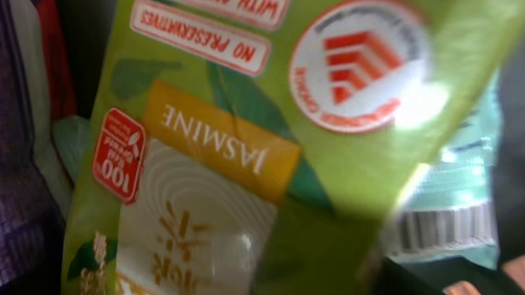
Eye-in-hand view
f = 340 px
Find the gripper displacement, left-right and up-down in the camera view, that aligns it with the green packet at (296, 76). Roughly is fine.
1 centimetre right, 6 centimetres up

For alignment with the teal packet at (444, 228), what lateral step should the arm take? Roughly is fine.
7 centimetres right

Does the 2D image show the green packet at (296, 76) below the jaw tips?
no

